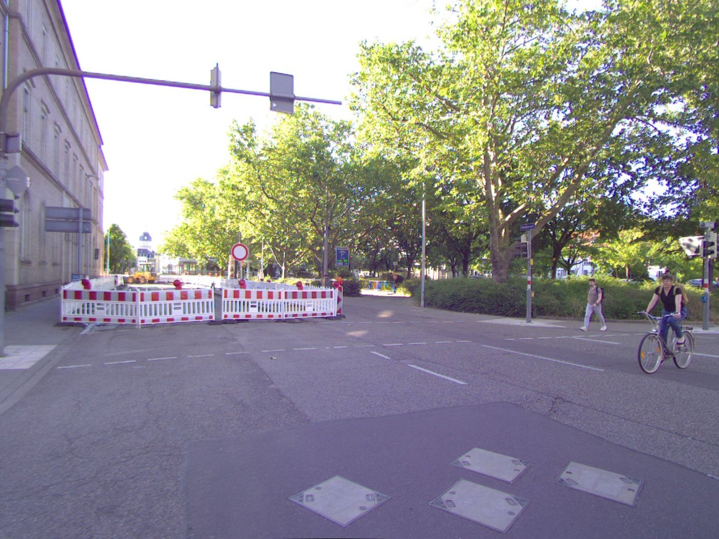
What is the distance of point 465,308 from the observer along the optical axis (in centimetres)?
2037

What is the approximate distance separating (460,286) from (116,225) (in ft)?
238

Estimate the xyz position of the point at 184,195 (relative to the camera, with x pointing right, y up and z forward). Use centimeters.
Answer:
(-2923, 1193, 7251)

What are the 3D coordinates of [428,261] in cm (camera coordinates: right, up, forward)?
(1166, 132, 7601)

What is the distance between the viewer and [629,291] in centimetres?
1783

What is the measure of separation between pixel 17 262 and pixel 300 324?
1155cm

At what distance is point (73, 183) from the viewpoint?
95.5ft

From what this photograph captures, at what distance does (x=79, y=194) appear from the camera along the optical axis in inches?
1263

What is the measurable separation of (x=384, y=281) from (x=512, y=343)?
31.7m

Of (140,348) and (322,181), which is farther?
(322,181)

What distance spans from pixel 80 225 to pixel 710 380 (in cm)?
2201

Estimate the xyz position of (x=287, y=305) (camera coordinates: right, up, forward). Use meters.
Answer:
(-3.56, -1.72, 21.74)

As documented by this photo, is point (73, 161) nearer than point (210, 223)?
Yes

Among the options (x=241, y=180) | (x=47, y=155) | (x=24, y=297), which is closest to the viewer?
(x=24, y=297)

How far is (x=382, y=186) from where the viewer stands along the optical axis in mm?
32645

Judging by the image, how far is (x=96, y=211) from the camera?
46740mm

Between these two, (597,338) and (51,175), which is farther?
(51,175)

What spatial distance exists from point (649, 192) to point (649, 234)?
5.18 m

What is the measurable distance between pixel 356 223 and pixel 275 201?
403 inches

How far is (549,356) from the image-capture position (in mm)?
8787

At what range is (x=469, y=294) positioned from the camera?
65.7ft

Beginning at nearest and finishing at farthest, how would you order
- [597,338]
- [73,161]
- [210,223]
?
[597,338] < [73,161] < [210,223]

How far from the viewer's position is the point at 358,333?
11.8 m
